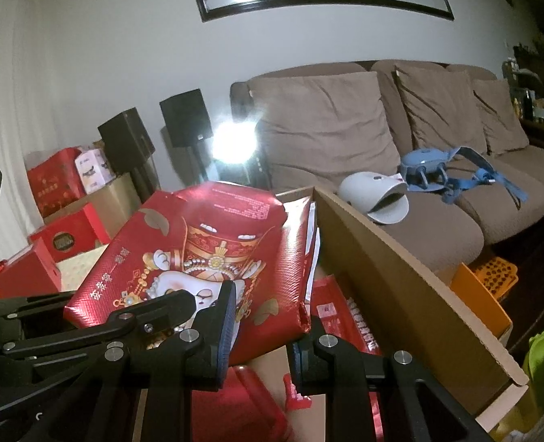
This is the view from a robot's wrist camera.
From the lens, the point at column 187, row 265 is about 16 cm away.
The point at column 433, row 197 sits 69 cm from the camera.
From the camera's viewpoint, the closer of the point at column 212, row 114 and the point at column 331, row 208 is the point at column 331, row 208.
The segment joining the point at column 331, row 208 and the point at column 243, row 71 has a length of 99 cm.
